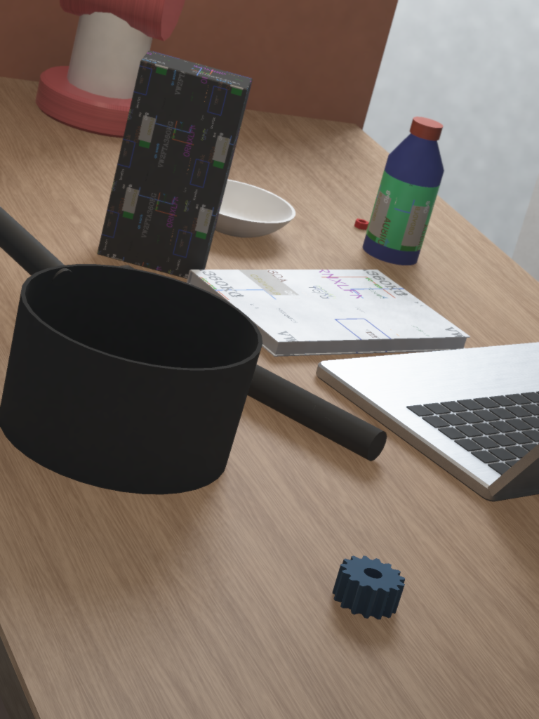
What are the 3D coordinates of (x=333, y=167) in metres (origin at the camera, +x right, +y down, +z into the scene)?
(0.071, -0.213, 2.068)

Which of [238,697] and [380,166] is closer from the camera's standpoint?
[238,697]

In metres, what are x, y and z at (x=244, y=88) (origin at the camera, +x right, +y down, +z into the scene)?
(-0.021, -0.228, 1.573)

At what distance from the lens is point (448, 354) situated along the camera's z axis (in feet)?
5.238

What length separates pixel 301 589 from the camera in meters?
1.187

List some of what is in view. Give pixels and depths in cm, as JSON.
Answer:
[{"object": "gear", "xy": [368, 587], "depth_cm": 116.9}, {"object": "book", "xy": [331, 311], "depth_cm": 161.7}]

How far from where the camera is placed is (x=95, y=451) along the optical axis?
1235mm

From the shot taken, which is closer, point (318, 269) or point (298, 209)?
point (318, 269)

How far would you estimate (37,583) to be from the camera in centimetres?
111.4

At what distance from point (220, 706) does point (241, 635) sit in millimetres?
80

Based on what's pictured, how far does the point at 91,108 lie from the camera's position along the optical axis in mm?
1949

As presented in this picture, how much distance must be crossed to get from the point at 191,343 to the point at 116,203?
291 millimetres

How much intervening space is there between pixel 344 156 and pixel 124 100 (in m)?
0.282

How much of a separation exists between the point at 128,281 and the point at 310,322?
0.259 metres

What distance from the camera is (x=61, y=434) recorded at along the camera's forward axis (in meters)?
1.238

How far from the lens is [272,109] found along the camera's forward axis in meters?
2.211

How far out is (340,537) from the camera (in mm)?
1265

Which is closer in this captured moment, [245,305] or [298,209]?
[245,305]
